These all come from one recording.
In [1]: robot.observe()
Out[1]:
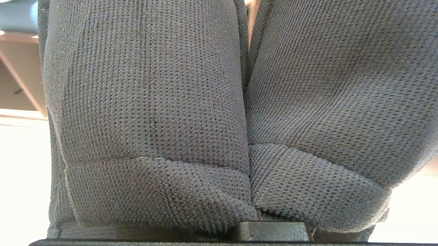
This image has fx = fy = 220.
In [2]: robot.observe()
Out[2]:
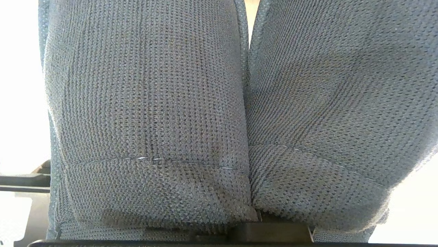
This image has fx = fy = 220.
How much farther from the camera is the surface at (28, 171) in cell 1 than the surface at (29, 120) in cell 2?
27.1 centimetres.
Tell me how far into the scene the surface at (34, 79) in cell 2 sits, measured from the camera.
About 52.6 centimetres.
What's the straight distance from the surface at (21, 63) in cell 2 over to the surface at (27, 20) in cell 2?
About 10.1 centimetres.
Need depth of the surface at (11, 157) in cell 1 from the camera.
About 83.7 centimetres.
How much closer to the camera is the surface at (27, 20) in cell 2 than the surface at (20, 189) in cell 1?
24.2 centimetres.
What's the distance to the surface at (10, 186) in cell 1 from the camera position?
About 76.3 centimetres.
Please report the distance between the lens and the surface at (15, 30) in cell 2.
About 51.7 centimetres.
